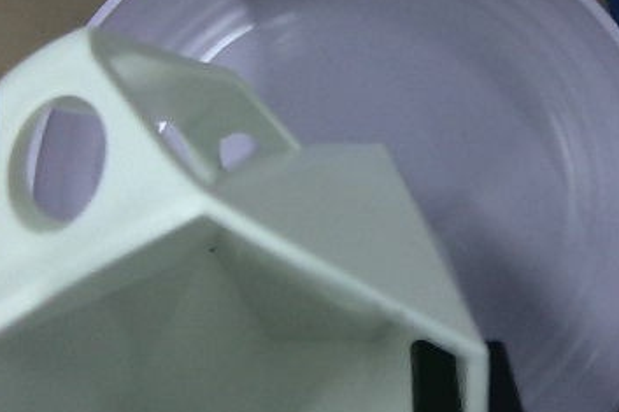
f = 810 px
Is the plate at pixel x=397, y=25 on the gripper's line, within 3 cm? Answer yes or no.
No.
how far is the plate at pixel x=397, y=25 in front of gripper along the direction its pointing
0.085 m.
